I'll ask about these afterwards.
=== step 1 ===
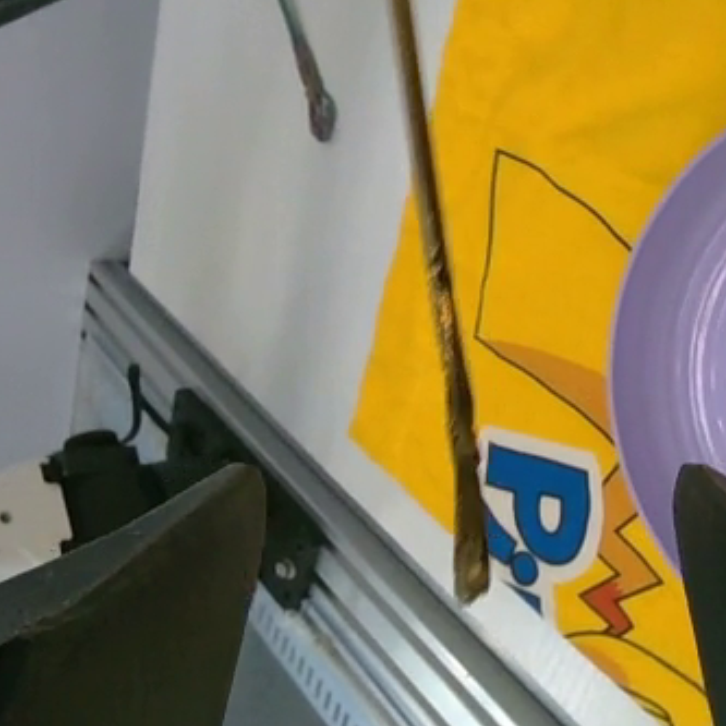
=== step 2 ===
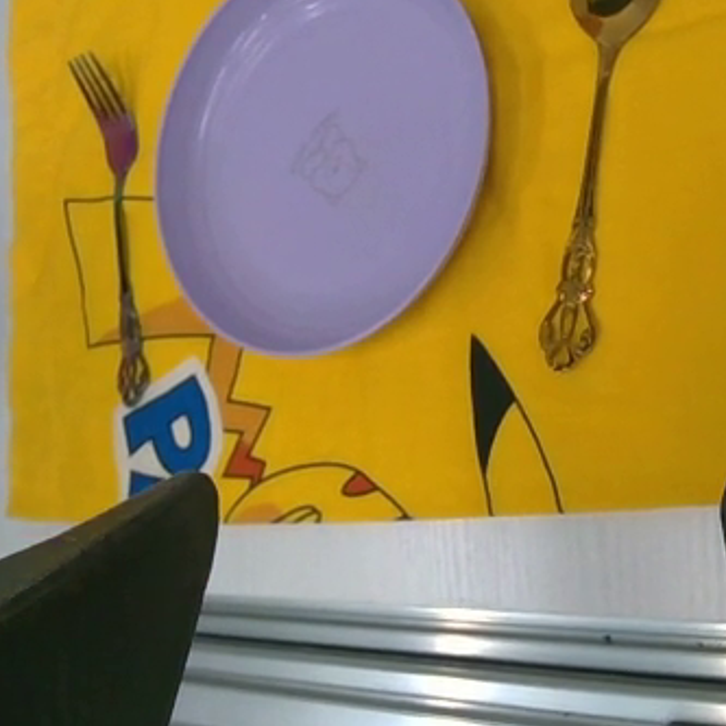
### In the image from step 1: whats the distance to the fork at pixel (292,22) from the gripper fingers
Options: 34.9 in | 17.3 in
17.3 in

